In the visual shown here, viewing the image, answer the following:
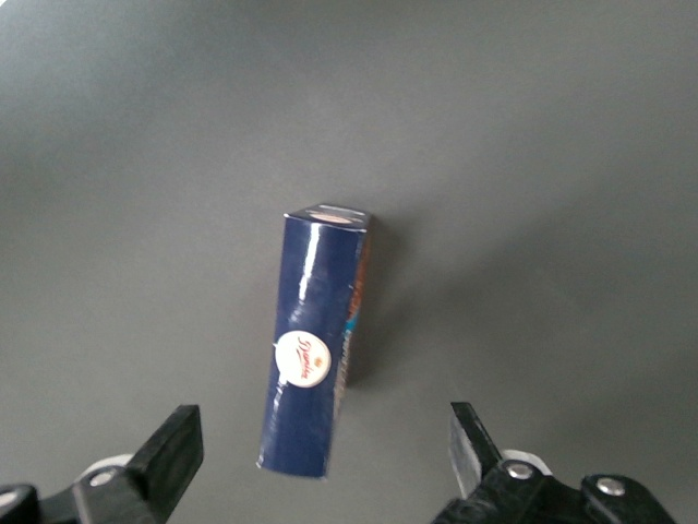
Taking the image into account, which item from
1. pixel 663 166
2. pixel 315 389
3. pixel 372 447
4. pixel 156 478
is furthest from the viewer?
pixel 372 447

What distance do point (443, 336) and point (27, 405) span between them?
0.389 metres

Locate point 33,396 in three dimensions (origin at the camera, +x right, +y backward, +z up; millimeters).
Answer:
(-297, -392, -120)

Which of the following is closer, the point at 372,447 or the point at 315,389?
the point at 315,389

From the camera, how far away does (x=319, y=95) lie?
31.5 centimetres

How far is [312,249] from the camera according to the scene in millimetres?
216

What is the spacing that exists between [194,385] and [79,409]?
11.9 cm

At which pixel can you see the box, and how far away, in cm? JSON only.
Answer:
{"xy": [315, 338], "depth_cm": 22.2}

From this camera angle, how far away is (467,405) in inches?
5.55

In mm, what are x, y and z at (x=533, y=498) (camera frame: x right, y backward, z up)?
(40, -93, -51)

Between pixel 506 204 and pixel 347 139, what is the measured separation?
0.430 feet

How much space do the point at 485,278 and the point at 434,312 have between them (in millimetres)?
49

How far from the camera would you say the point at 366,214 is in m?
0.312

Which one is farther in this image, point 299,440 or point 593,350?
point 593,350

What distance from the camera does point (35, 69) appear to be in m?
0.332

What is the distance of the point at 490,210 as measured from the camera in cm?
32.4

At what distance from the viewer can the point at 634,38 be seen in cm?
28.9

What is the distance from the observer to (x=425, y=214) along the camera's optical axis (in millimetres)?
331
